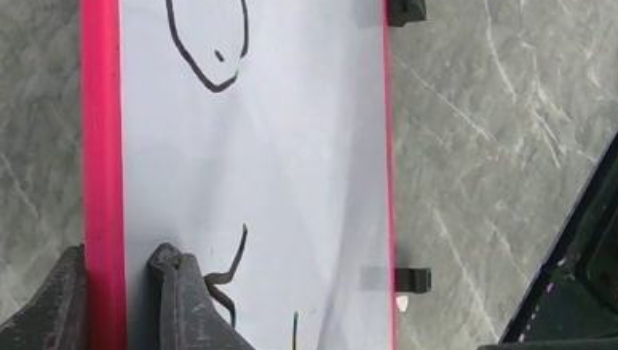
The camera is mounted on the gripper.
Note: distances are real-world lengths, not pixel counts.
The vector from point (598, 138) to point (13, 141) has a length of 14.9 in.
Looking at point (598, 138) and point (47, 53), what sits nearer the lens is point (47, 53).
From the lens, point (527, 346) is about 8.9 in away.
